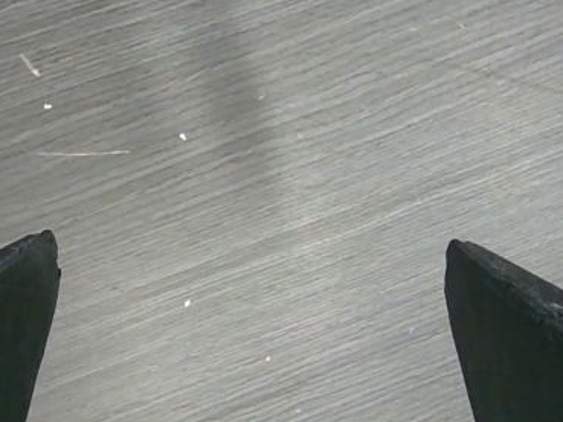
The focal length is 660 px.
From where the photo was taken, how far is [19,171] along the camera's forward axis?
0.265m

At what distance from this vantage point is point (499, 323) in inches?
4.68

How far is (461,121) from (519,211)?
0.052 meters

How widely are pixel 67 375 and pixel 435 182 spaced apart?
183mm

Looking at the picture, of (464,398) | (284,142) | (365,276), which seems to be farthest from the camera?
(464,398)

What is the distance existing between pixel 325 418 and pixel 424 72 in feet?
0.541

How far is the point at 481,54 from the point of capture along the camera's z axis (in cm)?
28.7

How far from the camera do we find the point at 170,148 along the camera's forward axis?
274mm

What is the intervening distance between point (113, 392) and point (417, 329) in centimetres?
14.1

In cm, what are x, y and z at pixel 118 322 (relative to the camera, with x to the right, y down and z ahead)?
(-7.1, 4.8, 28.7)

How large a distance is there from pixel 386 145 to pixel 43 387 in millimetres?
183

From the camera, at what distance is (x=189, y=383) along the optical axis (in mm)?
299

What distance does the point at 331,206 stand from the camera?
291mm

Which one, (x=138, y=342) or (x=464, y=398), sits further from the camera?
(x=464, y=398)

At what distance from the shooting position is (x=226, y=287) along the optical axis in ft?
0.956

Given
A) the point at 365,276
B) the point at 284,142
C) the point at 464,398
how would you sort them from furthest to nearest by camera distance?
the point at 464,398, the point at 365,276, the point at 284,142

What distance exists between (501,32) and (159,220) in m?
0.169

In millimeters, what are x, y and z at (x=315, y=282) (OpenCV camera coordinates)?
(15, 32, 298)

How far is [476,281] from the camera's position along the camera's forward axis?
13.1 cm

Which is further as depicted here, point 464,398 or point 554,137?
point 464,398

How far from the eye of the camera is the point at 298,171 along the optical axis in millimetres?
285

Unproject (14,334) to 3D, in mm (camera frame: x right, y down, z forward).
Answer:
(-50, 23, 123)
